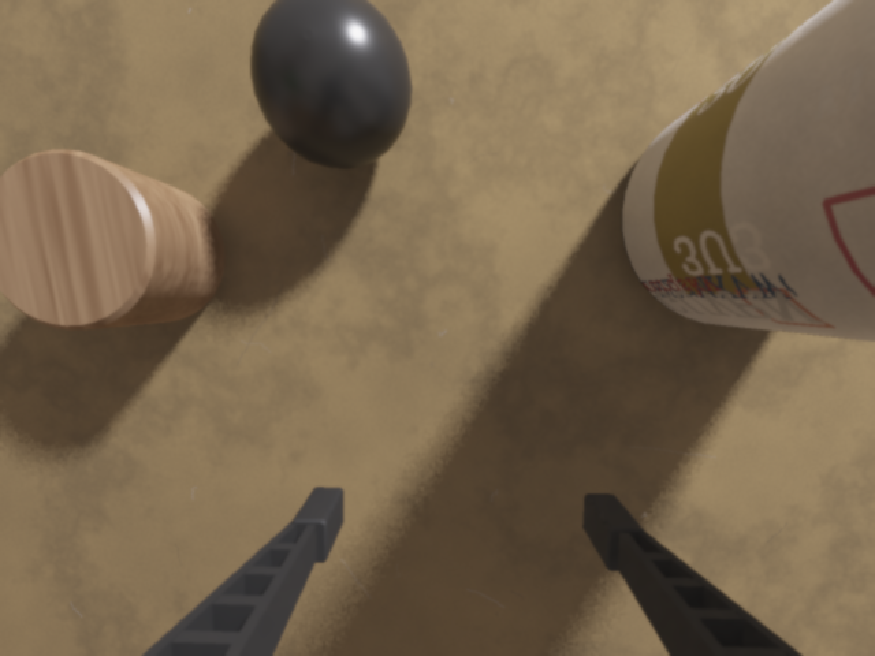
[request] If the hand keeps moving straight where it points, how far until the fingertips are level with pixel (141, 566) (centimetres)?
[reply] About 2.8 centimetres
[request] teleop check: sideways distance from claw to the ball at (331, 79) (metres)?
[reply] 0.029 metres to the left
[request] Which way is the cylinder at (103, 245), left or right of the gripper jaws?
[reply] Left
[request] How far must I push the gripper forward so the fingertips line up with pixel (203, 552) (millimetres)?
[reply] About 28 millimetres
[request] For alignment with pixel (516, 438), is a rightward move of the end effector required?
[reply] Yes
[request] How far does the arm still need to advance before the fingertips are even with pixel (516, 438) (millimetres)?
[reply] About 28 millimetres
